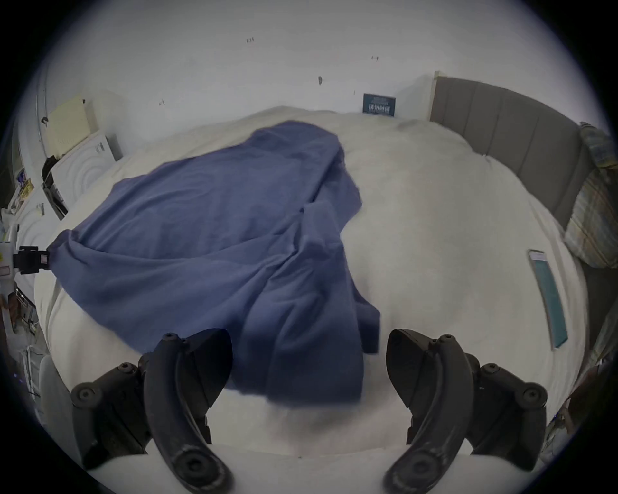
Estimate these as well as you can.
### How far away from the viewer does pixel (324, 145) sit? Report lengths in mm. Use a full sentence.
The z-distance from the camera to pixel (324, 145) is 254 mm.

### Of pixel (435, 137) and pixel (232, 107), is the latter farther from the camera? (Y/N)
Y

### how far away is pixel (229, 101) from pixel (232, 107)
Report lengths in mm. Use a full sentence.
The Euclidean distance from pixel (232, 107) to pixel (229, 101) measures 45 mm.

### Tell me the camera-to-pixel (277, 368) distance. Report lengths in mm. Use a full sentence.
Pixel (277, 368) sits 131 mm from the camera.

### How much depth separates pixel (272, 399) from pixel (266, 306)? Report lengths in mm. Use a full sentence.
From the viewpoint, pixel (266, 306) is farther than pixel (272, 399) by approximately 47 mm.

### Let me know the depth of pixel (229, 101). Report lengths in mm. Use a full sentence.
Pixel (229, 101) is at a depth of 721 mm.

